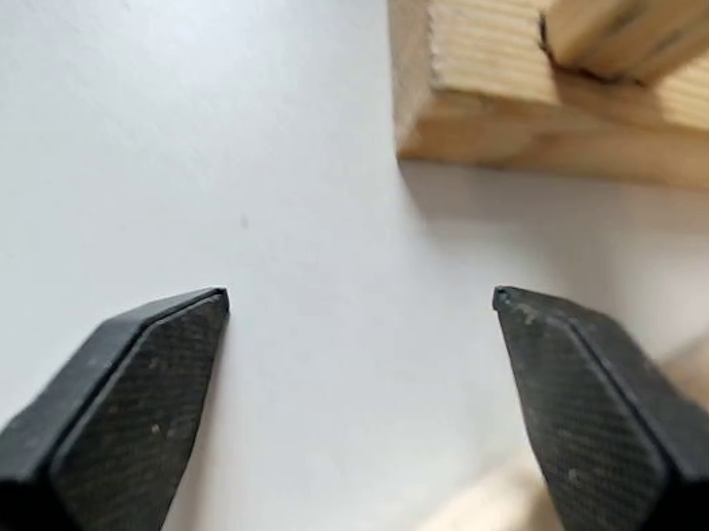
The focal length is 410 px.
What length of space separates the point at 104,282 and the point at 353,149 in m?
0.071

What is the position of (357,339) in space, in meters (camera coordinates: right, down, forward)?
(0.001, 0.019, 0.104)

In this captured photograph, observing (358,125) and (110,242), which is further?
(358,125)

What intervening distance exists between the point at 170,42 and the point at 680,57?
0.414 feet

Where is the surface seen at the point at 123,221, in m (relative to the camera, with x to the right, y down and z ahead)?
(-0.054, -0.010, 0.099)

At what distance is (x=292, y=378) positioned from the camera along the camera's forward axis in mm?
98

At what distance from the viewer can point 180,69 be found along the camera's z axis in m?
0.113

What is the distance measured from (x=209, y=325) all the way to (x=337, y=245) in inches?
1.49

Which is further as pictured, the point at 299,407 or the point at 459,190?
the point at 459,190

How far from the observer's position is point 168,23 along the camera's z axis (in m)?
0.115

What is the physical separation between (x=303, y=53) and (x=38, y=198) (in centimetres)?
7.8

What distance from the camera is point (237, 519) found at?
3.42 inches

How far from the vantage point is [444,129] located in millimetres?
107

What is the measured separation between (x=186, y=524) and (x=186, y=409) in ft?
0.081

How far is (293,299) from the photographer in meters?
0.103

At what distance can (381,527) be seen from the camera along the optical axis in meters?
0.092

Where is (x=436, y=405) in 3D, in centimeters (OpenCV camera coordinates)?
(2.1, 3.6, 10.3)

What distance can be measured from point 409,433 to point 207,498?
0.154ft

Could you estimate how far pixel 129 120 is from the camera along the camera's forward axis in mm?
106

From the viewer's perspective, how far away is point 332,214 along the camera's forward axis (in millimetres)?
111
